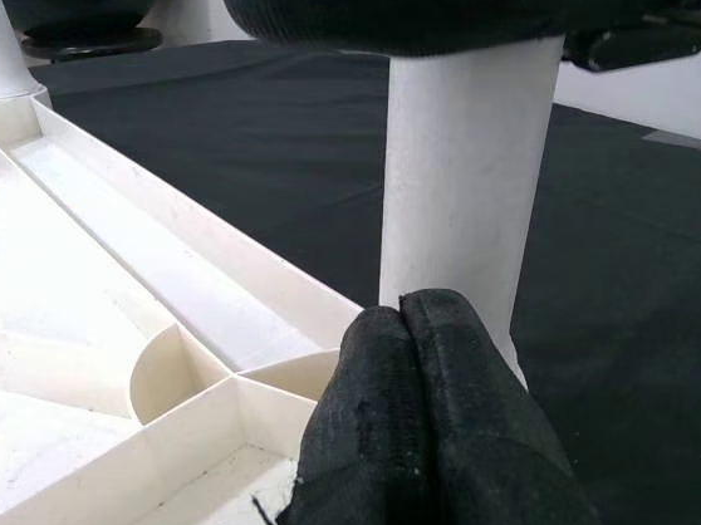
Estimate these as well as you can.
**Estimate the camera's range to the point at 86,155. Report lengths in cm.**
It's roughly 34 centimeters from the lens.

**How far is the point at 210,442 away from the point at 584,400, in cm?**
It's about 13 centimeters.

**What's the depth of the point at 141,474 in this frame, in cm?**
Its depth is about 14 centimeters.

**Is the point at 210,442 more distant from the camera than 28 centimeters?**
no

